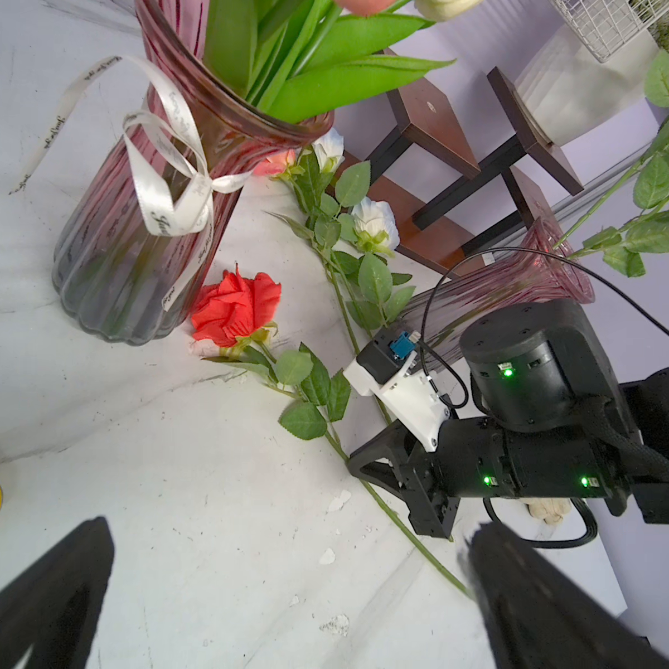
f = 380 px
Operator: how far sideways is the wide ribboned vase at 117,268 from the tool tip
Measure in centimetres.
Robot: Left by 11.0 centimetres.
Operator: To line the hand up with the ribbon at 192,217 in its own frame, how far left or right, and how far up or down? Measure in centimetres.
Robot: Left by 4.2 centimetres, up by 5.8 centimetres.
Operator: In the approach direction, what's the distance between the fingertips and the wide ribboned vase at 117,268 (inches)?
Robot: Around 6.4 inches.
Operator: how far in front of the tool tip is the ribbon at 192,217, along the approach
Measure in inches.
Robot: Around 3.6 inches.
